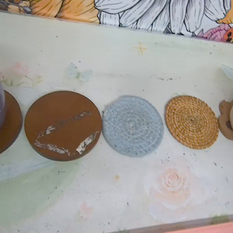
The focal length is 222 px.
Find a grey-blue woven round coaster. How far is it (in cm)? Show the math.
Location: (133, 126)
Edges: (102, 126), (164, 126)
Size in pixels = 164 - 102 = 62 px
Actual size ~ 10.4 cm
Depth = focal length * actual size / size in pixels = 222 * 10.4 / 62 = 37.2 cm
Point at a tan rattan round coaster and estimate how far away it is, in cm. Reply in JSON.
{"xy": [191, 122], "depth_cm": 40.6}
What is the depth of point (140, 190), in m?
0.326
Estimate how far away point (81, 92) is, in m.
0.378
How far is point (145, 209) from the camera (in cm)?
31.6
